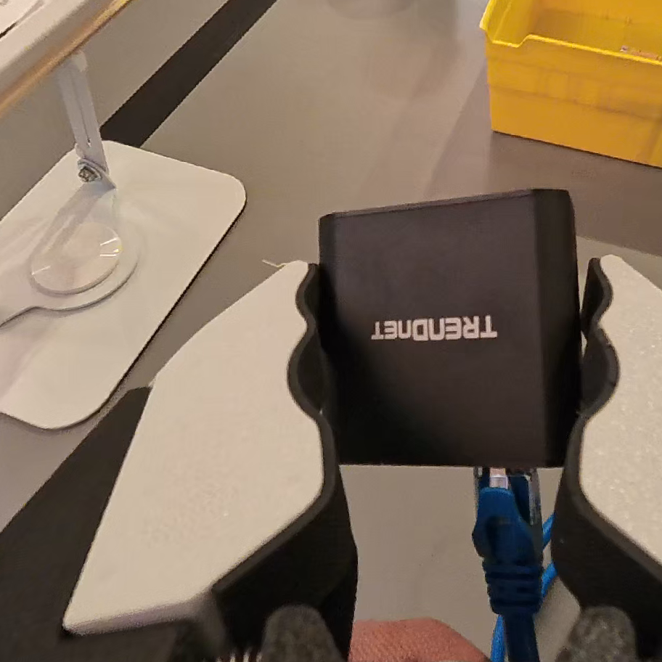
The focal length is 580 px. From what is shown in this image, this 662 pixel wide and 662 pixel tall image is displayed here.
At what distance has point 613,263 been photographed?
10.9cm

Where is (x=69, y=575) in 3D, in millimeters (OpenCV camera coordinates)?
(-26, 26, 73)

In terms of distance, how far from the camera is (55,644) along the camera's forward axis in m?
0.066

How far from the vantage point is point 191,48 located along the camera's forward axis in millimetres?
600

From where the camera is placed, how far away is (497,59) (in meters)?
0.405

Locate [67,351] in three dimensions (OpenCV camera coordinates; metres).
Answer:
(-0.165, 0.012, 0.442)

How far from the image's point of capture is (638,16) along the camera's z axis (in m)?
0.500

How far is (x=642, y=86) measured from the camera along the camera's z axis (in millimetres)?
365

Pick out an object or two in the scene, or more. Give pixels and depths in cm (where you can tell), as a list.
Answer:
- blue cord (507,567)
- table (360,80): 53.9 cm
- black switch (445,329): 10.8 cm

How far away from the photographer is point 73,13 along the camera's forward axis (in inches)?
13.29

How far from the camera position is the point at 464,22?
0.557 meters
